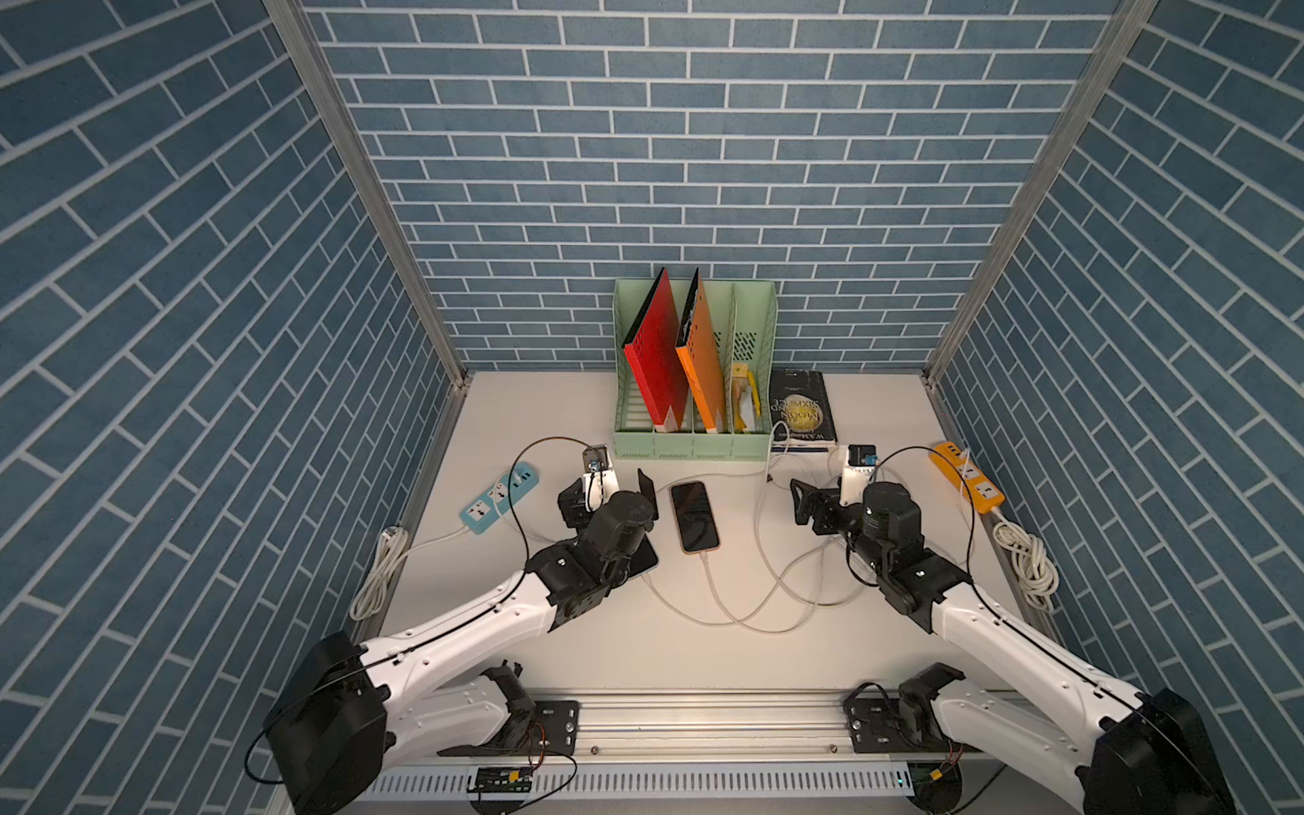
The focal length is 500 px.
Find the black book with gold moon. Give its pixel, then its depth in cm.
(798, 398), 114.8 cm
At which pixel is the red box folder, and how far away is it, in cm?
(654, 352), 86.0 cm
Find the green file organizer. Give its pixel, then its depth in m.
(741, 316), 1.057 m
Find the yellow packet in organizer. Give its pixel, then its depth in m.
(746, 401), 1.118 m
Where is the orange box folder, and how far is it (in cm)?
(697, 347), 87.4 cm
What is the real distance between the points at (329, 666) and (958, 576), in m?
0.65
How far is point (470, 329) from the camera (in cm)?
117.7
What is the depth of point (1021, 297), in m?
0.97
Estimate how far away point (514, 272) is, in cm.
105.7
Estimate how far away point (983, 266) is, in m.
1.04
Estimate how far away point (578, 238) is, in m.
0.99
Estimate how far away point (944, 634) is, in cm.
57.3
